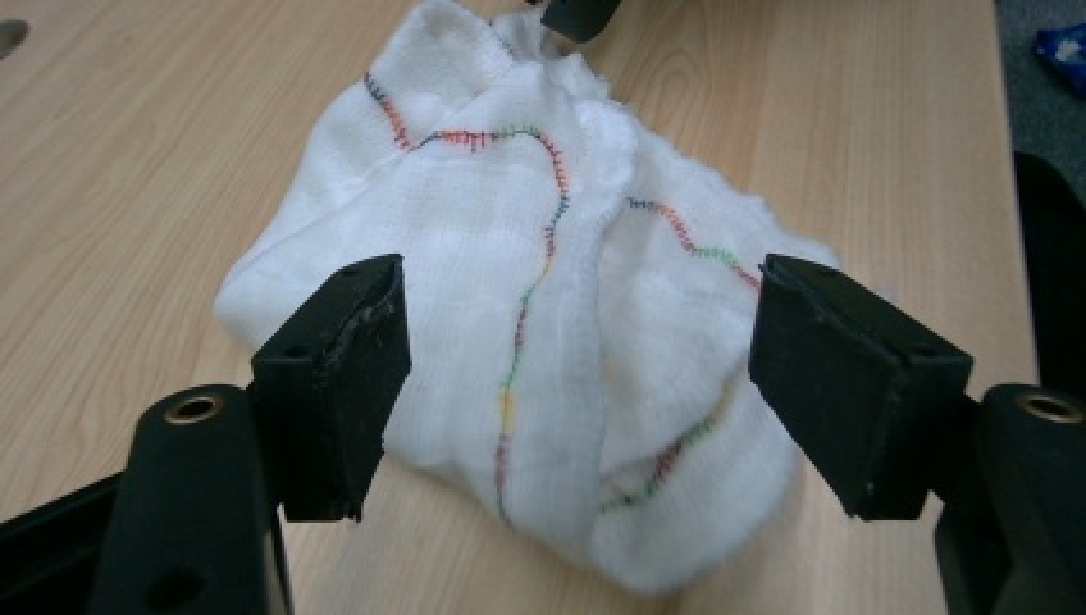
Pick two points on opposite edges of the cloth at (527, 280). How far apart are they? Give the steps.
Physical size ≈ 18.8 cm
Opposite edges: (319, 120), (786, 480)
Apparent size = √((786 − 319)² + (480 − 120)²) = 590 px
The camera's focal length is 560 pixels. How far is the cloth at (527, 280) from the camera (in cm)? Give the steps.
Depth = focal length × physical size ÷ apparent size = 560 × 18.8 ÷ 590 = 17.8 cm
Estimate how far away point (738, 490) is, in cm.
14.5
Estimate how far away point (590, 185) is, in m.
0.18
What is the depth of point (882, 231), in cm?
18.0
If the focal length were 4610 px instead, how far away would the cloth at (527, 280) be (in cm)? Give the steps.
Depth = focal length × physical size ÷ apparent size = 4610 × 18.8 ÷ 590 = 146.9 cm
